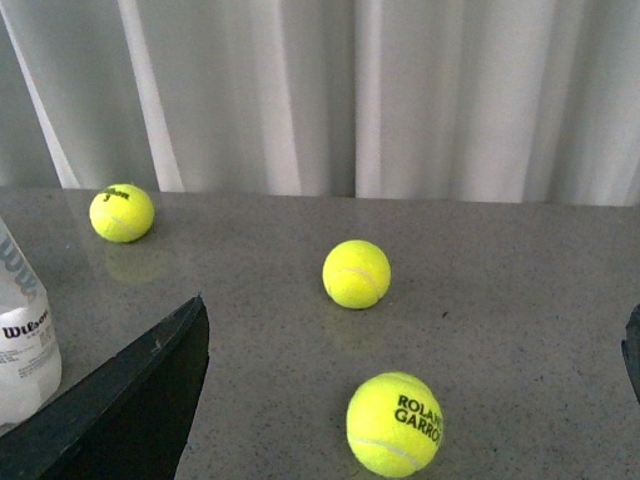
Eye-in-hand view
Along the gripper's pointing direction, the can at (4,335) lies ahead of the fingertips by 173 millimetres.
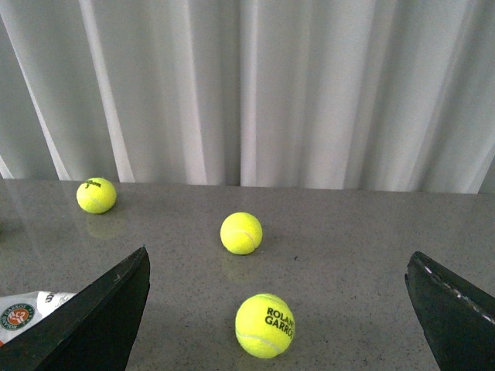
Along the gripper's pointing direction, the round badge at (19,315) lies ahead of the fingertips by 155 millimetres.
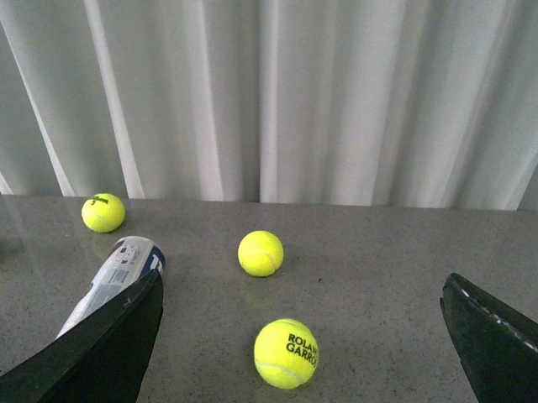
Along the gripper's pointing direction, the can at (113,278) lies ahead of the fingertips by 225 millimetres.
